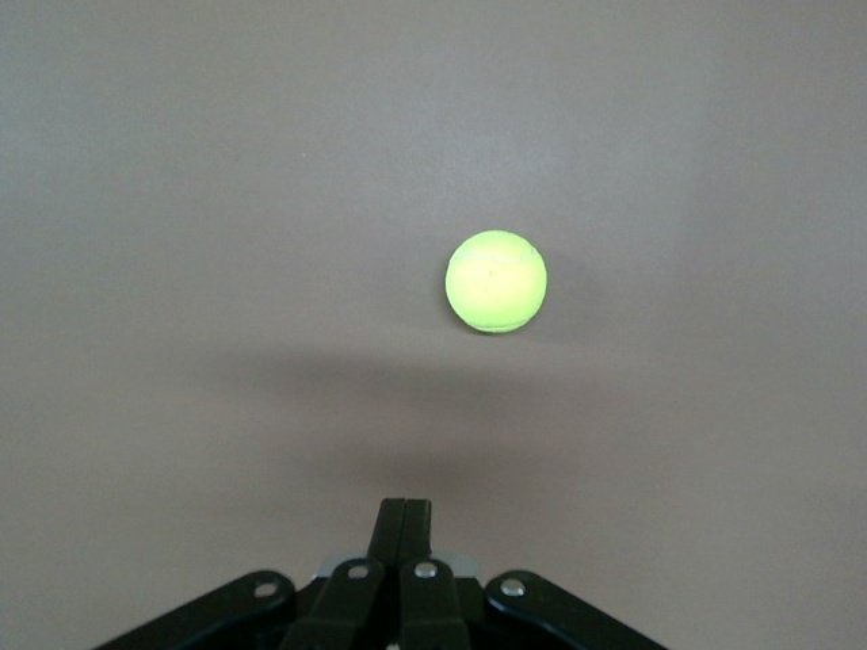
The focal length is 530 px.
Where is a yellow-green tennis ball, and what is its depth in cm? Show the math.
Pixel: (495, 276)
Edges: (496, 230), (496, 332)
Size in pixels = 332 - 230 = 102 px
True size ≈ 6.5 cm
Distance from the camera = focal length * true size / size in pixels = 530 * 6.5 / 102 = 33.8 cm
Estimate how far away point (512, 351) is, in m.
0.38
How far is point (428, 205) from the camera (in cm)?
36.6
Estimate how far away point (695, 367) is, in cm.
37.9
